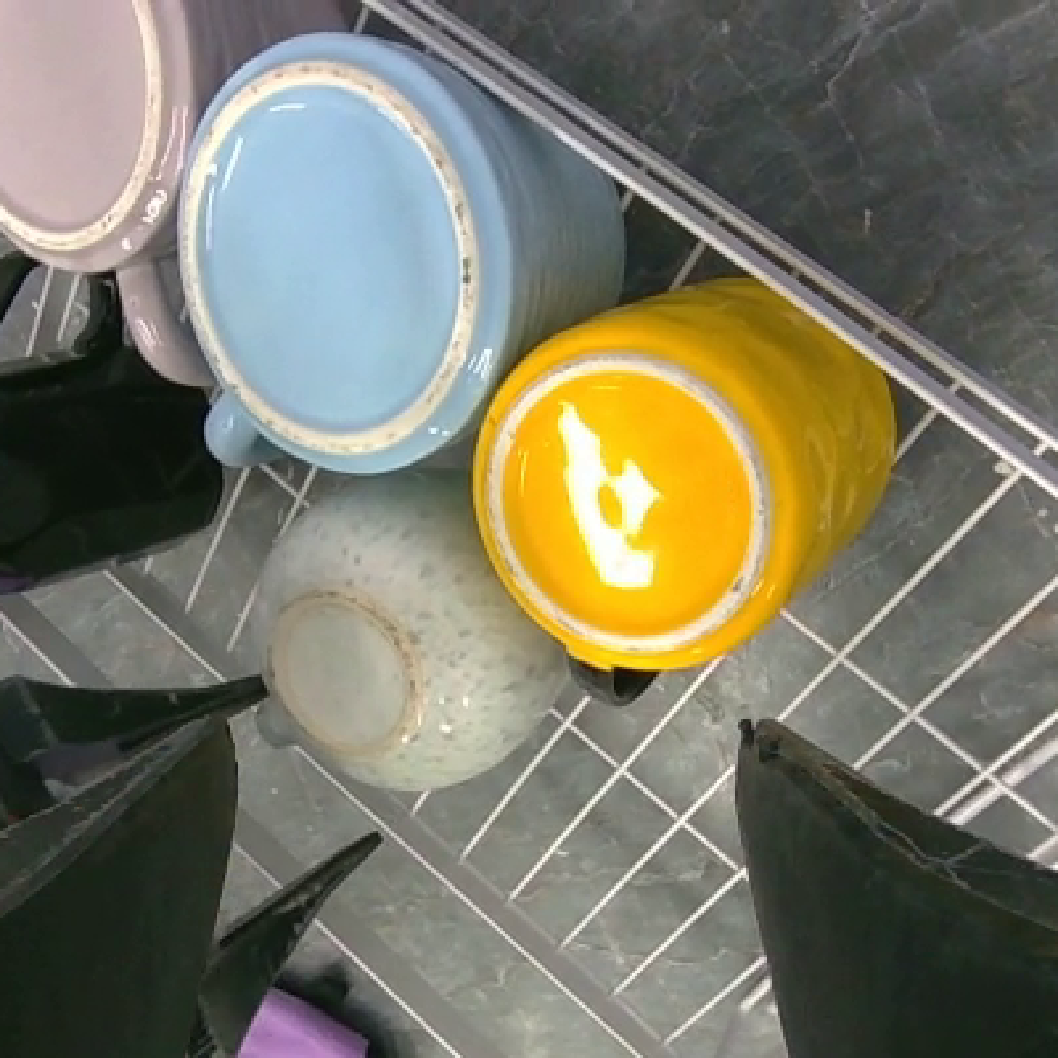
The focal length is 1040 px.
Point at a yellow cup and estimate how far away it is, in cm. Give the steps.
Position in the image: (667, 477)
Opposite edges: (548, 336), (800, 588)
Size in pixels = √((800 − 548)² + (588 − 336)²) = 356 px
Physical size ≈ 7.9 cm
Depth = focal length × physical size ÷ size in pixels = 1040 × 7.9 ÷ 356 = 23.1 cm
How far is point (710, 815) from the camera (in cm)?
40.3
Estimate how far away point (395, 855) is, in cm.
49.7
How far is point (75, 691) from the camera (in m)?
0.278
